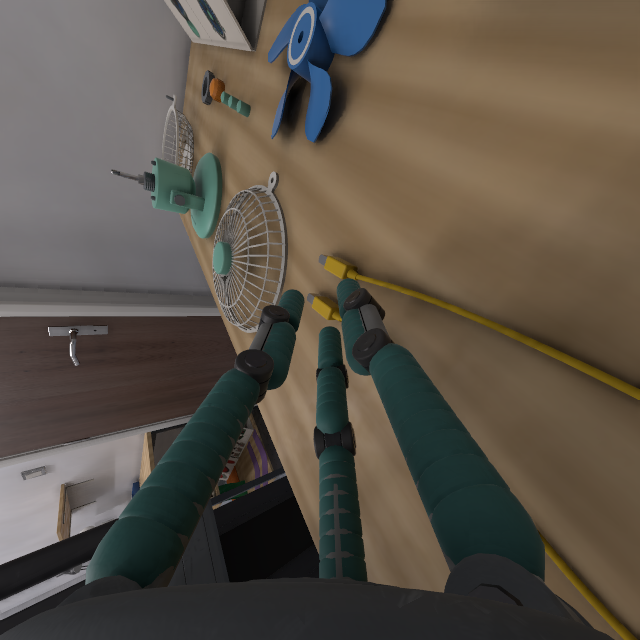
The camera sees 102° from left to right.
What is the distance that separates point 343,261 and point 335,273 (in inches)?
0.53

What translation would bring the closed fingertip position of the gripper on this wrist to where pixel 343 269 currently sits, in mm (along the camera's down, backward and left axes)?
(-41, -49, -18)

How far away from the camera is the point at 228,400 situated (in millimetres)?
81

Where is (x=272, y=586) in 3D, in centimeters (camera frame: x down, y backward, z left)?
(2.3, -2.2, 0.4)

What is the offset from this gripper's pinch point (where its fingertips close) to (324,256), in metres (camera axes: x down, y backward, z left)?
(-0.057, -0.071, -0.002)

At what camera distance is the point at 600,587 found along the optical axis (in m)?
0.116

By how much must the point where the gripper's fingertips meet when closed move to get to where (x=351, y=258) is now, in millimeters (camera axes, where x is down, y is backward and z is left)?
(-54, -64, -26)

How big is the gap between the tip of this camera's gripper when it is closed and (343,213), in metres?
0.122

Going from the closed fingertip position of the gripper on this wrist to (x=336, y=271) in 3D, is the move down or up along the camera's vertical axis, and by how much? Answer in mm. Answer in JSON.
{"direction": "up", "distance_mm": 40}

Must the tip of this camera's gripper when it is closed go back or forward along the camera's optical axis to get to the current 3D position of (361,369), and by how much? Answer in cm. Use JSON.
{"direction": "back", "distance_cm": 6.9}

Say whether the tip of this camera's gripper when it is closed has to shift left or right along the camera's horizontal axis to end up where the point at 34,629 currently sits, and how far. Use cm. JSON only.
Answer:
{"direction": "left", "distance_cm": 2.9}

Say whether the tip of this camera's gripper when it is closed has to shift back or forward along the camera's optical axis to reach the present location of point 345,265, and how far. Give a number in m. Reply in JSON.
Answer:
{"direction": "forward", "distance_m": 0.048}

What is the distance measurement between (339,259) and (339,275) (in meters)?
0.019

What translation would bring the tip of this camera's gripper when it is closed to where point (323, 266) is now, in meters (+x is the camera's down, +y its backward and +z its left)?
(-0.053, -0.094, -0.001)

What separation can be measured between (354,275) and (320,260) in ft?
0.147

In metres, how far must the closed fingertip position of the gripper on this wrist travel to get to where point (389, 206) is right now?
0.106

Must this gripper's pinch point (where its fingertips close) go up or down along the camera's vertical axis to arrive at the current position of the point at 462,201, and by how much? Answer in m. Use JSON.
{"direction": "up", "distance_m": 0.072}

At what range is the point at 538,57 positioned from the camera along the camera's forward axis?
0.426 ft

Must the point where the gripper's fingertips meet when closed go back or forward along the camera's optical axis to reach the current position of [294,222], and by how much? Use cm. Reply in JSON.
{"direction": "forward", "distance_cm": 13.3}

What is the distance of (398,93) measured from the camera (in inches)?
7.56
